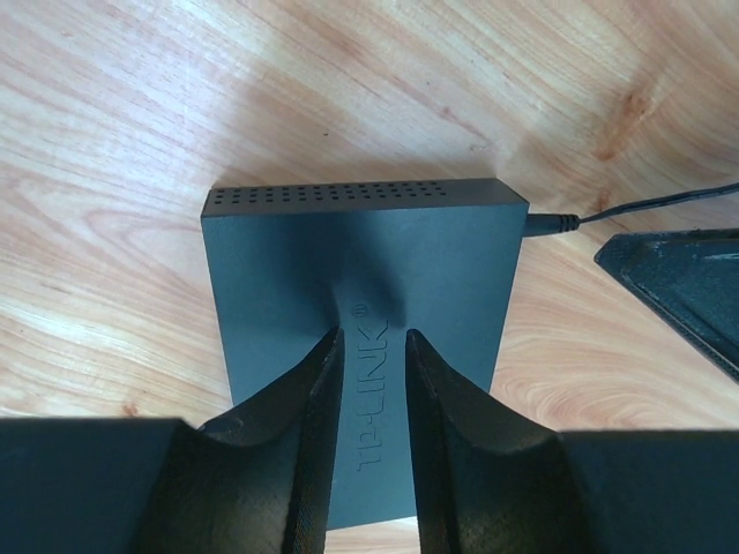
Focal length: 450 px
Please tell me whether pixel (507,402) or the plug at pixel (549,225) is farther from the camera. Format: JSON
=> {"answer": "pixel (507,402)"}
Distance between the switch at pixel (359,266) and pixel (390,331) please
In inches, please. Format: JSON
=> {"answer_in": 1.1}
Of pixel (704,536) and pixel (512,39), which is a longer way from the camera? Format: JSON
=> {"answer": "pixel (512,39)"}
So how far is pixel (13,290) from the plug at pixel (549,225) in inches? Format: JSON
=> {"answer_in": 7.2}
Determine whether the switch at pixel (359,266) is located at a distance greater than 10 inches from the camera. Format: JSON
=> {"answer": false}
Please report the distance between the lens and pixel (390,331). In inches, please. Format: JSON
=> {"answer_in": 6.1}
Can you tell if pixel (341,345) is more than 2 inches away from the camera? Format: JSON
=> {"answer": true}
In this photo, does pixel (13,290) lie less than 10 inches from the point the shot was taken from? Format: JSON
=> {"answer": true}
